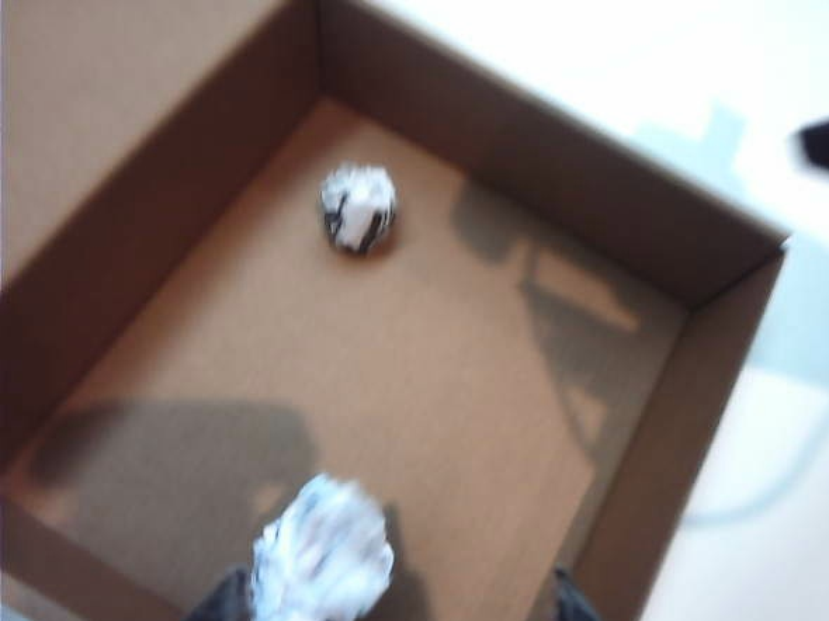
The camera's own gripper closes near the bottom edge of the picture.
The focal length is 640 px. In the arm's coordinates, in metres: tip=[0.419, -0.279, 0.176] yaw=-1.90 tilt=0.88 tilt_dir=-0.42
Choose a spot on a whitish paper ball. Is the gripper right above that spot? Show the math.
Whitish paper ball: pixel (357, 193)
Where the gripper would land: (385, 590)
Offset right in the picture ≈ -0.019 m
Offset up in the picture ≈ 0.136 m
Picture right, in the arm's axes = (cos(yaw), sin(yaw)) = (cos(-1.90), sin(-1.90)) = (-0.323, -0.946)
Picture up, in the arm's axes = (-sin(yaw), cos(yaw)) = (0.946, -0.323)
Move = offset right × picture right + offset up × picture up = -0.019 × (-0.323, -0.946) + 0.136 × (0.946, -0.323) = (0.135, -0.026) m
New position = tip + move = (0.419, -0.279) + (0.135, -0.026) = (0.554, -0.305) m
Length of the move = √(0.135² + (-0.026)²) = 0.137 m
Lined up (within 0.02 m)? 0.137 ≥ 0.02, so no
